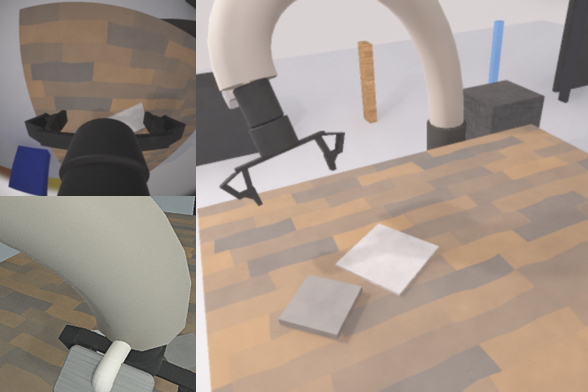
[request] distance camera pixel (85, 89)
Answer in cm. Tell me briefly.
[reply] The camera is separated from pixel (85, 89) by 21.5cm.
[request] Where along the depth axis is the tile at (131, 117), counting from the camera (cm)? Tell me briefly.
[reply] In camera coordinates, the tile at (131, 117) has a depth of 27.0cm.
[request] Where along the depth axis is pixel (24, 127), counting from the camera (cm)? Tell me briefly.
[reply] Pixel (24, 127) sits 143.4cm from the camera.
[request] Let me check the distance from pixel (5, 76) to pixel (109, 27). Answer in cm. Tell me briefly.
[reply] The distance of pixel (5, 76) from pixel (109, 27) is about 135.9cm.
